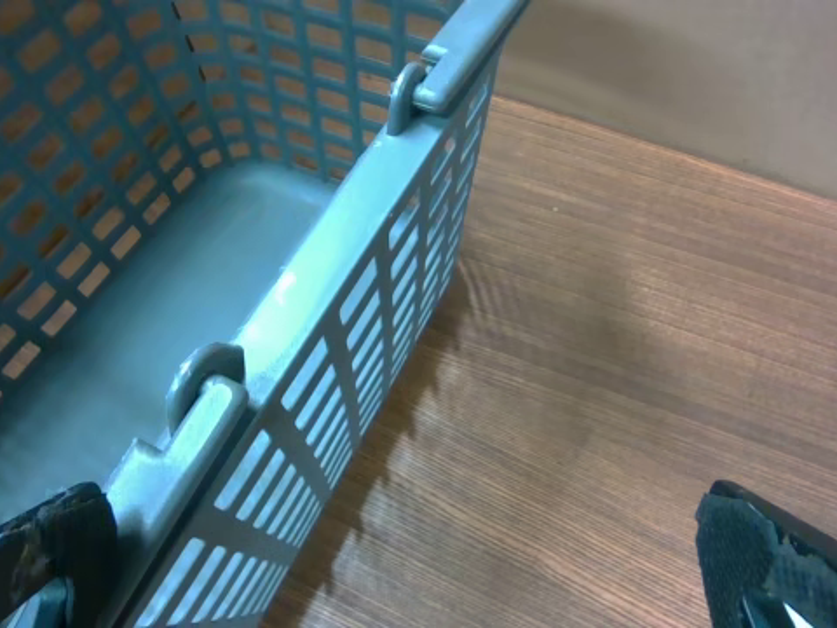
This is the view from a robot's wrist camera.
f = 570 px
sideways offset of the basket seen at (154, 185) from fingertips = left by 7.9 inches
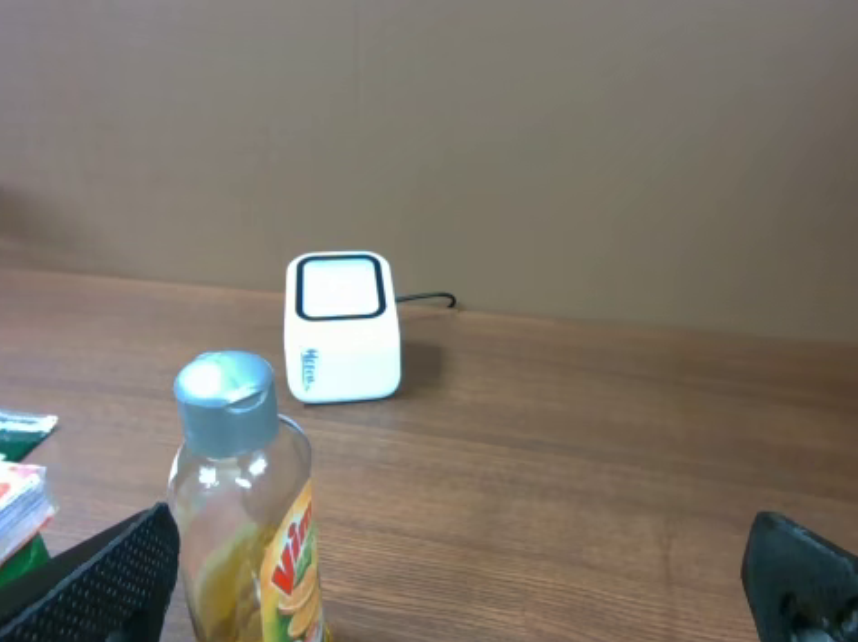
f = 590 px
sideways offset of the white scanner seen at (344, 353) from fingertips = left by 3.6 inches
